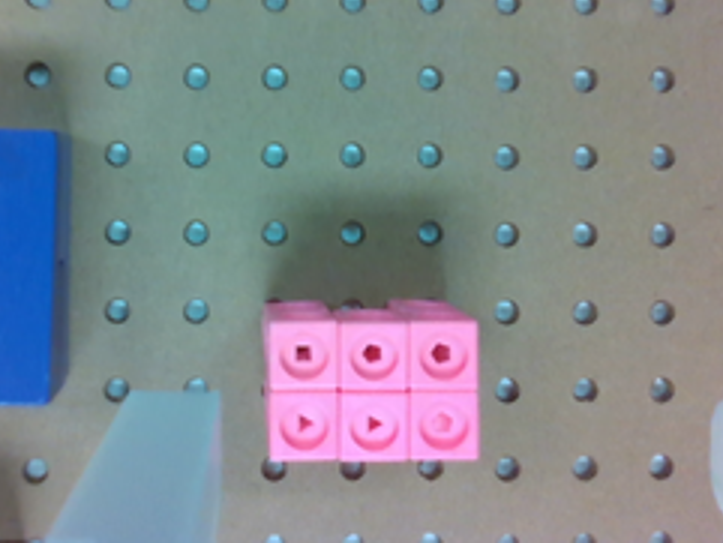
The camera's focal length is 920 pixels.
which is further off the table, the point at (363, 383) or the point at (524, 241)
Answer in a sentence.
Of the point at (363, 383) and the point at (524, 241), the point at (363, 383) is higher.
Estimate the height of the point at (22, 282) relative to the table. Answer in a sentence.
Measured up from the table, the point at (22, 282) is at 3.0 cm.
